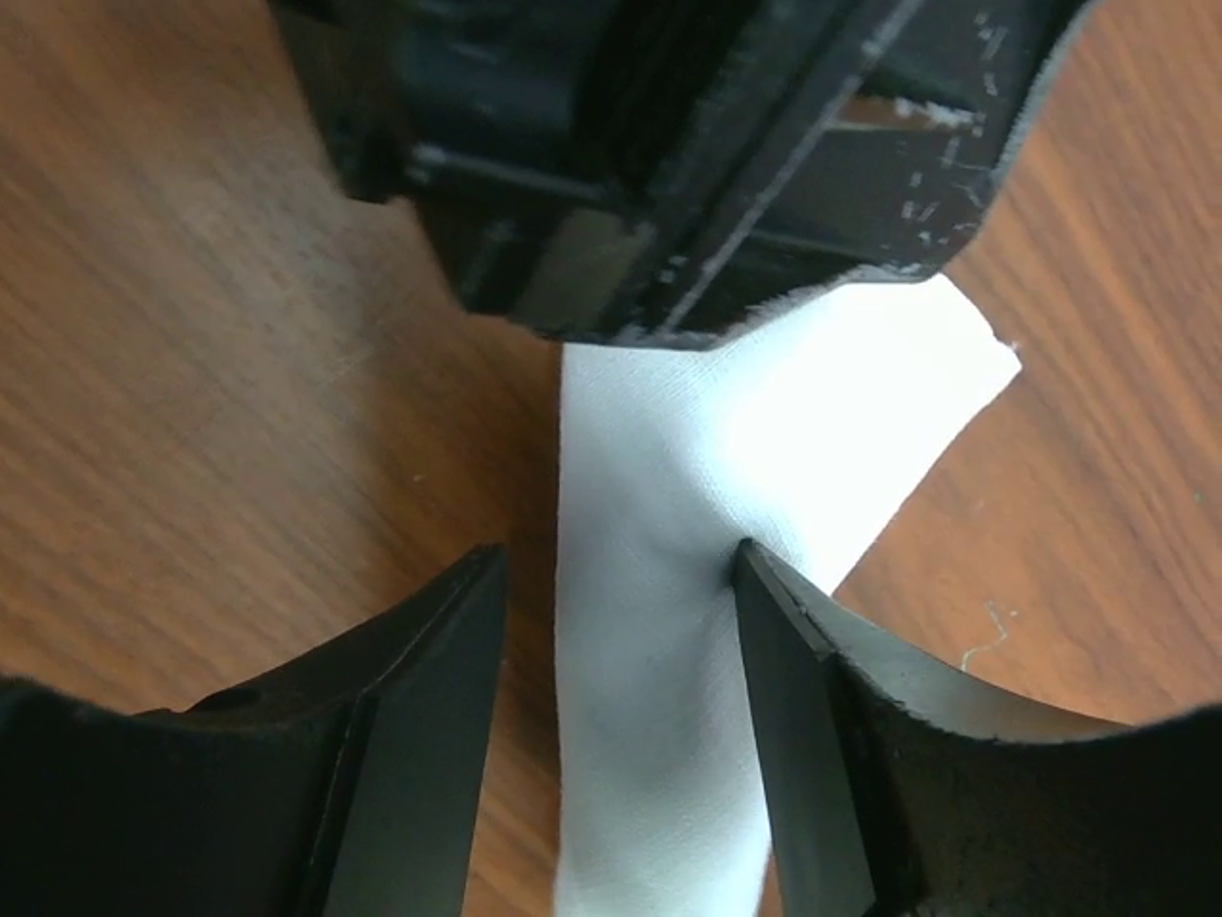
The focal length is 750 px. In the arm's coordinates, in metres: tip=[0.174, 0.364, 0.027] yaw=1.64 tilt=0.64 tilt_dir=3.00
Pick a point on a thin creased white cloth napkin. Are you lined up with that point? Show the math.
Thin creased white cloth napkin: at (791, 438)
Going straight down, the gripper lands at: (613, 546)
Error right in the picture ~ 0.037 m
Error up in the picture ~ 0.023 m
Picture right, in the arm's axes = (cos(yaw), sin(yaw)) = (cos(1.64), sin(1.64)) = (-0.069, 0.998)
Picture up, in the arm's axes = (-sin(yaw), cos(yaw)) = (-0.998, -0.069)
Move = error right * picture right + error up * picture up = 0.037 * (-0.069, 0.998) + 0.023 * (-0.998, -0.069) = (-0.026, 0.035) m
New position = tip + move = (0.174, 0.364) + (-0.026, 0.035) = (0.148, 0.399) m
Distance to move = sqrt((-0.026)**2 + 0.035**2) = 0.044 m
Lined up (within 0.02 m)? 0.044 >= 0.02, so no
